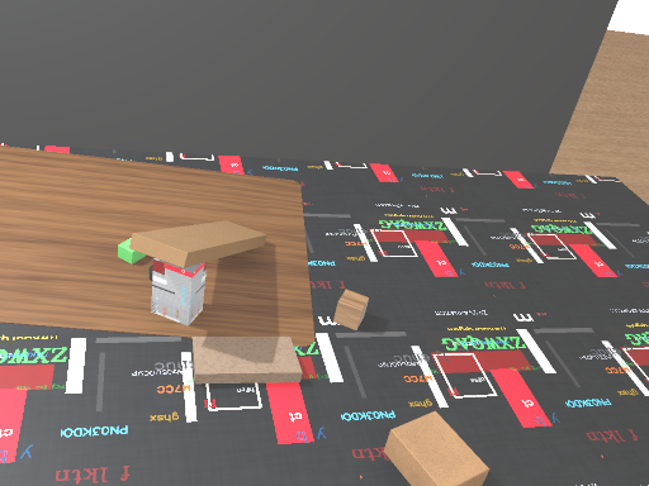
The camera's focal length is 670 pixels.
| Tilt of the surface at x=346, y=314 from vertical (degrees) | 1 |
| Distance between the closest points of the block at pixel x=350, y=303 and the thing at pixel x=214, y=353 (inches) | 2.5 |
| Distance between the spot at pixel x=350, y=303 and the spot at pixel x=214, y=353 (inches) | 6.9 |
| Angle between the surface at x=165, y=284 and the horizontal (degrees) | 90 |
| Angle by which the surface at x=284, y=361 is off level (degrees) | 11 |
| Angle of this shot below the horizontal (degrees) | 33 |
